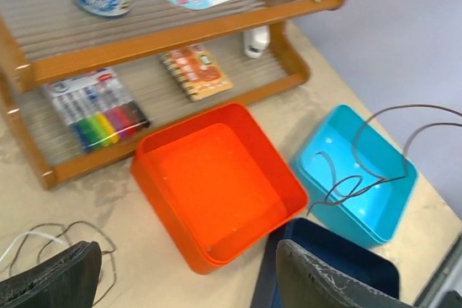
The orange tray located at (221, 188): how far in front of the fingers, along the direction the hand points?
Something like 10.7 in.
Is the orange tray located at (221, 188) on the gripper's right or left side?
For the orange tray located at (221, 188), it's right.
